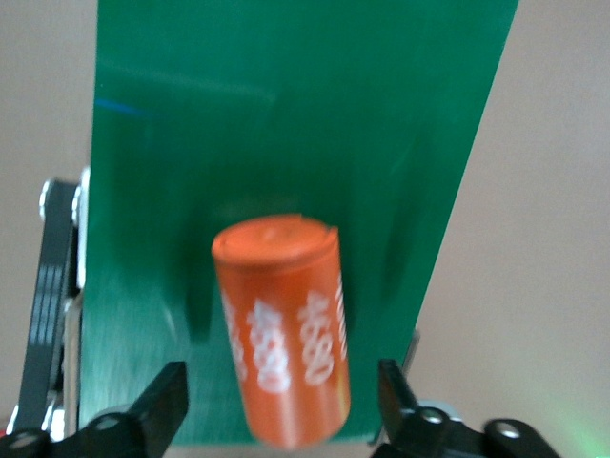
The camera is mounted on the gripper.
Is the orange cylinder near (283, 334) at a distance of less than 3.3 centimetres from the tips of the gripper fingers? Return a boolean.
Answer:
false
